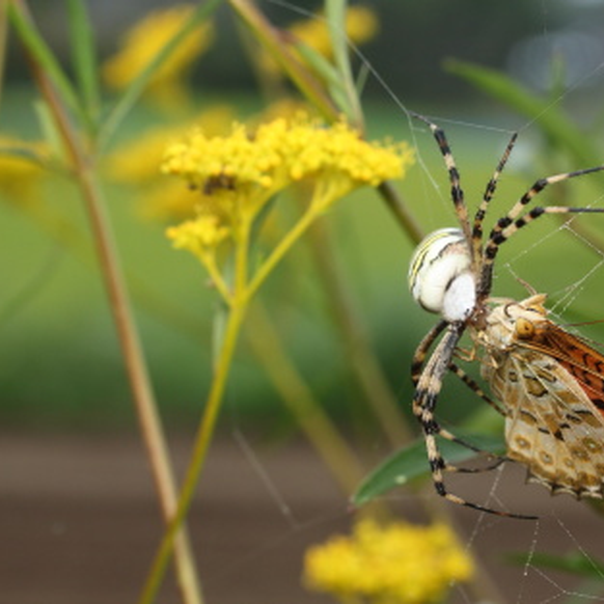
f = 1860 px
The real-world length of the yellow flower head seen at (282, 161) comes to approximately 3.3 cm.
The depth of the spider is 25.0 cm.
Along the camera's viewing axis, the yellow flower head seen at (282, 161) is 25.0 cm out.
